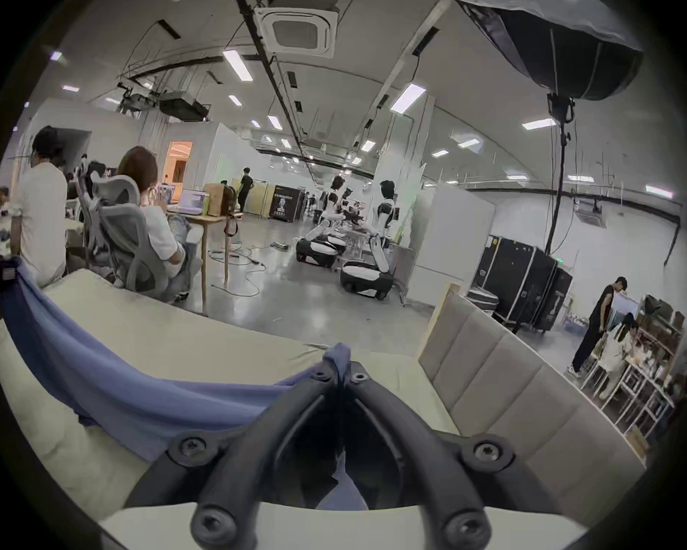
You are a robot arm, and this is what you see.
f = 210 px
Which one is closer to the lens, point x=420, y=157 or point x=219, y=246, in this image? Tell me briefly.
Looking at point x=420, y=157 and point x=219, y=246, the camera sits closer to point x=219, y=246.

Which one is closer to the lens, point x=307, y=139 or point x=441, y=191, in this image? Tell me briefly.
Looking at point x=307, y=139 and point x=441, y=191, the camera sits closer to point x=441, y=191.

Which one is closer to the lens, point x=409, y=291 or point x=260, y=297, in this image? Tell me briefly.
Looking at point x=409, y=291 and point x=260, y=297, the camera sits closer to point x=260, y=297.

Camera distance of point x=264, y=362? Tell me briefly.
Point x=264, y=362 appears at a camera distance of 2 feet.

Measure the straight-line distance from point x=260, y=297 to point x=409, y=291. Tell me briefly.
The distance separating point x=260, y=297 and point x=409, y=291 is roughly 6 feet.

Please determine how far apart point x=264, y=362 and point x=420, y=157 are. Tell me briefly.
In the real scene, point x=264, y=362 and point x=420, y=157 are separated by 20 feet, point to point.

